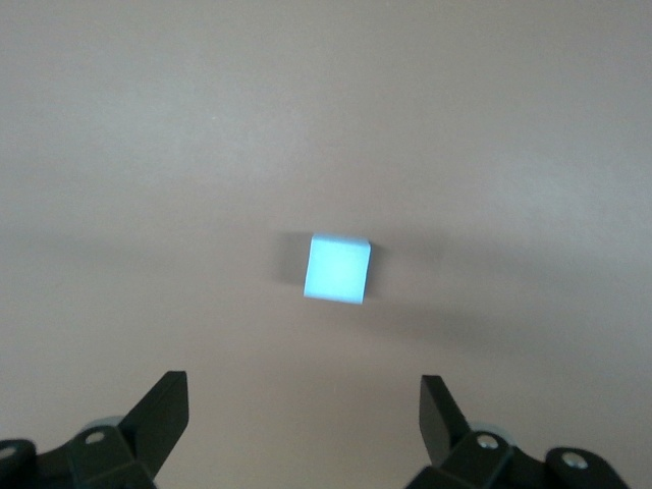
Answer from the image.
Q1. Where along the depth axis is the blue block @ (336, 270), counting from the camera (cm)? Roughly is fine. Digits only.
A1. 40

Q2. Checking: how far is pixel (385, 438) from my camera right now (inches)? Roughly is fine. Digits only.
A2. 19

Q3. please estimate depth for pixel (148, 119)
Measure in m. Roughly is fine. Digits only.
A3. 0.44

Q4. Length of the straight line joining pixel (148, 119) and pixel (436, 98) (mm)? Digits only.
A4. 324

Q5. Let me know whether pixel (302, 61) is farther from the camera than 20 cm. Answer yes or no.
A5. Yes

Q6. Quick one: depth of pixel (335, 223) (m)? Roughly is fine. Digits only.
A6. 0.46

